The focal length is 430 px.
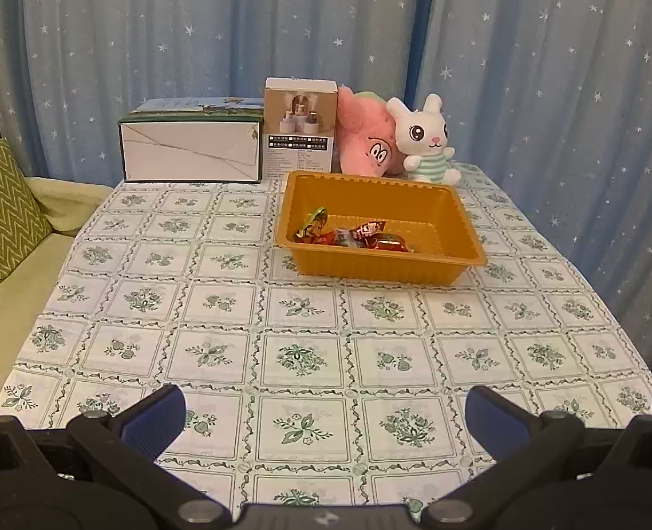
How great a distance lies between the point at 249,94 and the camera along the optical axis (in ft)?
3.484

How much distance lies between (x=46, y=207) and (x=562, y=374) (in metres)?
1.432

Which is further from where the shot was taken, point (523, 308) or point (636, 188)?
point (636, 188)

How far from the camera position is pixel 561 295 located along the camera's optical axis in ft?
1.904

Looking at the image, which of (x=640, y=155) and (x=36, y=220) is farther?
(x=36, y=220)

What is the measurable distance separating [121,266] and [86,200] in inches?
30.40

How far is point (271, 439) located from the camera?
14.32 inches

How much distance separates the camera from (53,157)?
122.6 cm

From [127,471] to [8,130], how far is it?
5.301ft

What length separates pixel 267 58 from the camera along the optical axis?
99.1 centimetres

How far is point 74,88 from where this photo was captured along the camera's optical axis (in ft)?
3.602

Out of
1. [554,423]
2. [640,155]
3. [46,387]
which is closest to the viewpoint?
[554,423]

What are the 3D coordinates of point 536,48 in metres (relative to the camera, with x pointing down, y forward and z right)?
(-0.530, 0.849, 0.507)

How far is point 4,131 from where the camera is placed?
1.146 meters

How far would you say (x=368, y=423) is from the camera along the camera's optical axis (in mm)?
387

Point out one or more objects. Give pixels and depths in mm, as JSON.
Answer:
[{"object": "wrapped snacks", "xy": [354, 235], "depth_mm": 603}, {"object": "orange tray", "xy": [457, 261], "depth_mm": 522}]

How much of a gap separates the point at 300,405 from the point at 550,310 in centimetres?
38.4

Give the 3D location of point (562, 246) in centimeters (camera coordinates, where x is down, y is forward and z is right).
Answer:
(-5.8, 108.0, 67.1)
